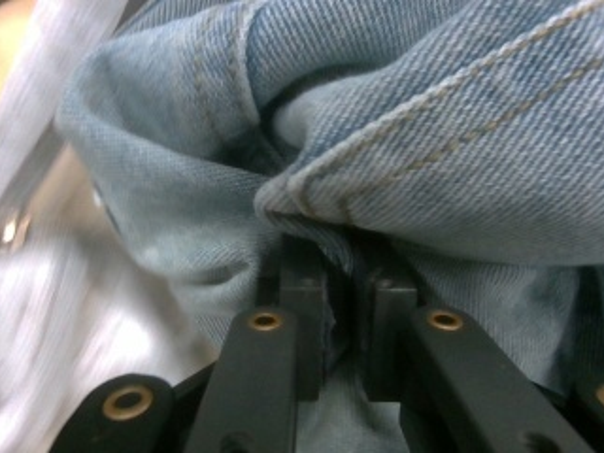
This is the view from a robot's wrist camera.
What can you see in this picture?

I see bunched-up light blue denim between my black gripper fingers, with a blurry shiny silver surface off to the left.

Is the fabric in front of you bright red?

No, the fabric is light blue.

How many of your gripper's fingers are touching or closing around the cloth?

Two gripper fingers are closing around the cloth.

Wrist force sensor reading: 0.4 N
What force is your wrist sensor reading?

0.4 N

Let me know the depth of the point at (x=382, y=46). In cm, please.

7.6 cm

